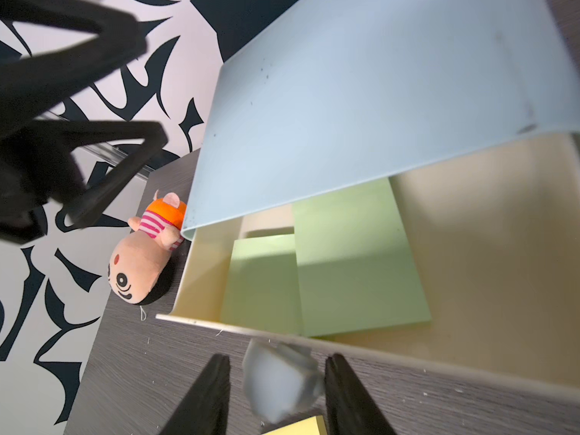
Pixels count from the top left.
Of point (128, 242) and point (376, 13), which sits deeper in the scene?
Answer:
Point (128, 242).
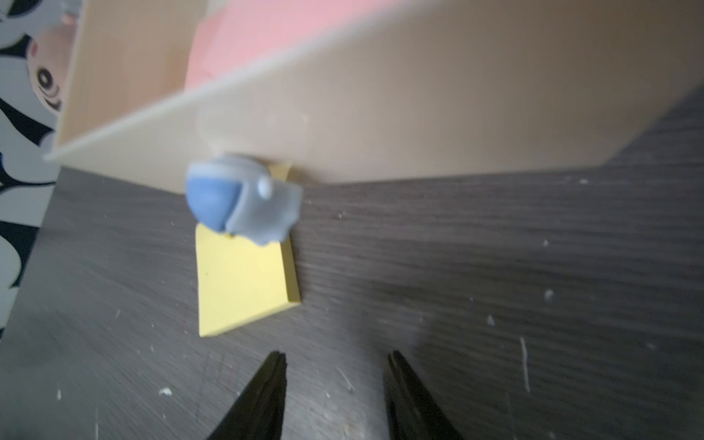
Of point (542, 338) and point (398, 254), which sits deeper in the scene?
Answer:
Point (398, 254).
